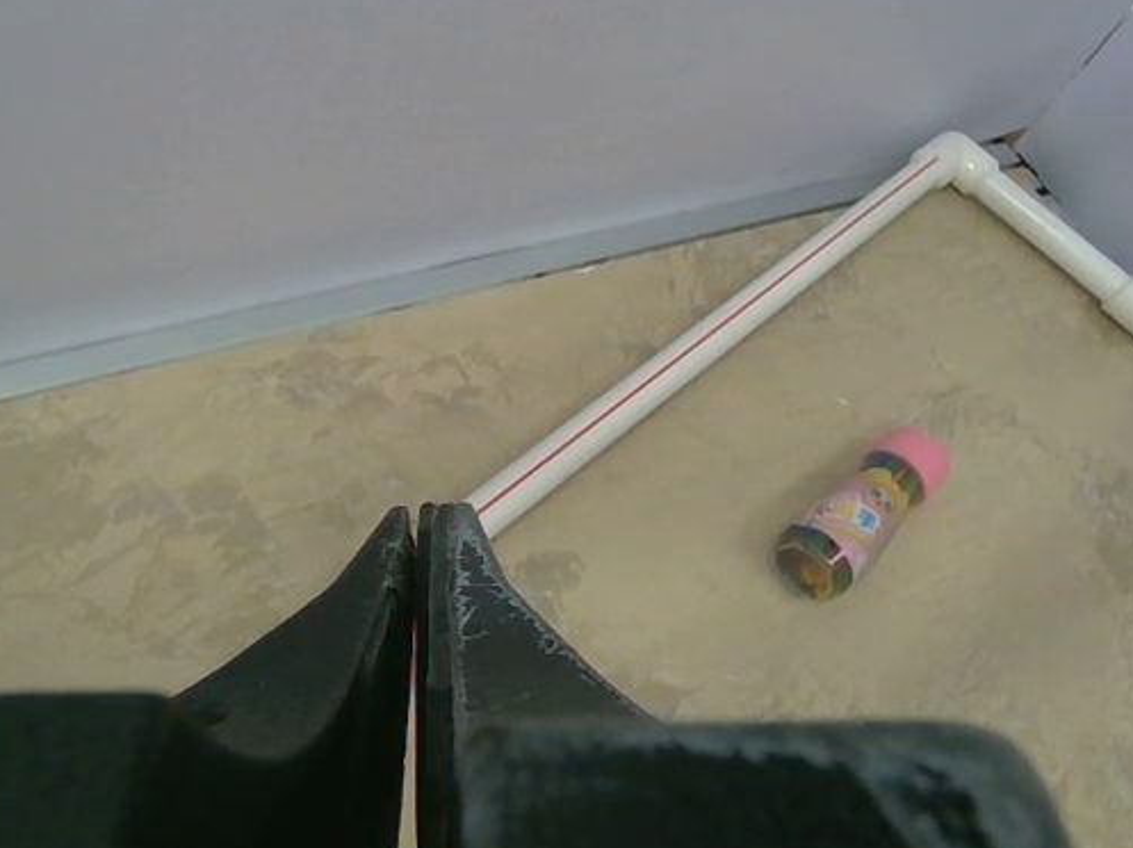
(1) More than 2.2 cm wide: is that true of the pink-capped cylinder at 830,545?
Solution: yes
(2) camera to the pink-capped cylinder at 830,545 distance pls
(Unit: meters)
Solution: approximately 0.519 m
